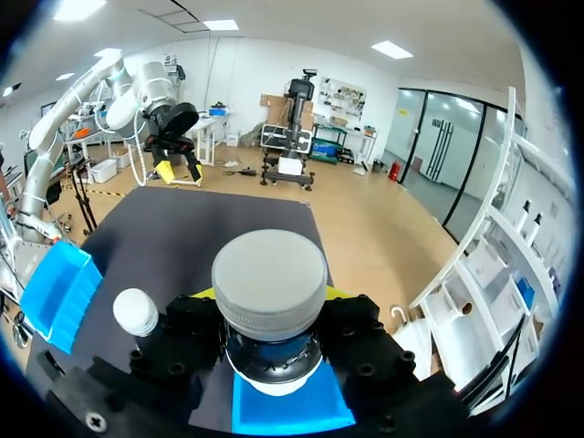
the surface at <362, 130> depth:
3.91m
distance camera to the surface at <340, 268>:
1.49m
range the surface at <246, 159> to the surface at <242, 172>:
0.58m
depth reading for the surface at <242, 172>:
2.66m
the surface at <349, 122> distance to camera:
3.82m
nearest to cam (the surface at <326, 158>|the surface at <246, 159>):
the surface at <246, 159>
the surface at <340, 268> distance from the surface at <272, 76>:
3.74m
